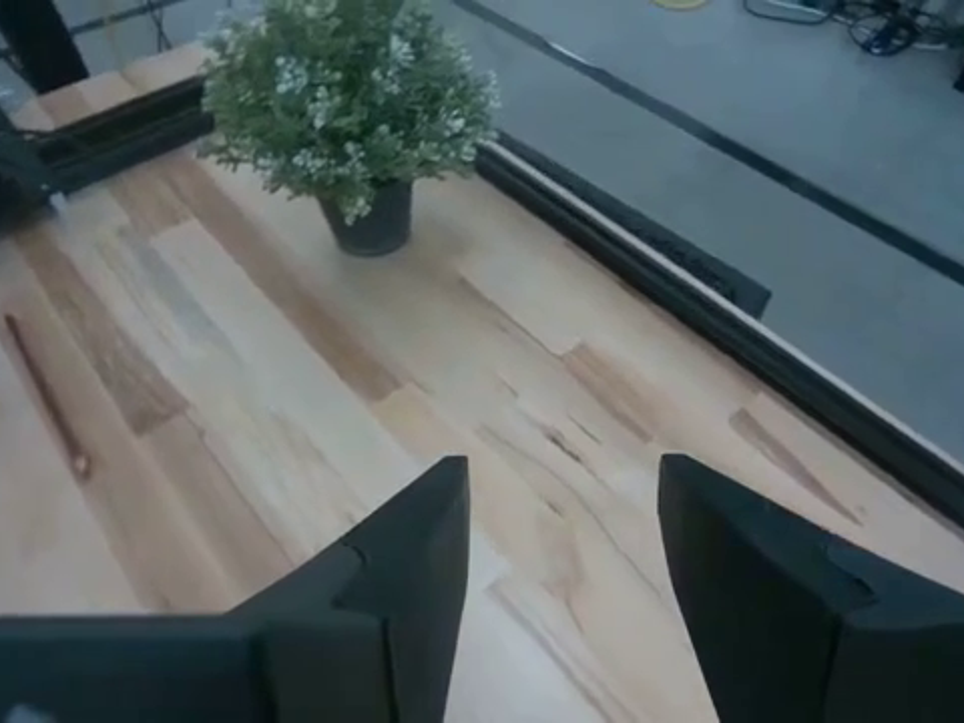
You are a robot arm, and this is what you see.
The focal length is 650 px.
Determine the displacement, expressed in the gripper frame, that brings the fingertips to the potted plant. Use a full sentence. The hand-frame displacement from the fingertips to the potted plant is 10.5 cm left, 6.6 cm up and 33.5 cm forward.
What is the fingertip distance to the thin reddish-brown pencil? Use a full sentence. The gap from the gripper tips to the thin reddish-brown pencil is around 43.5 cm.
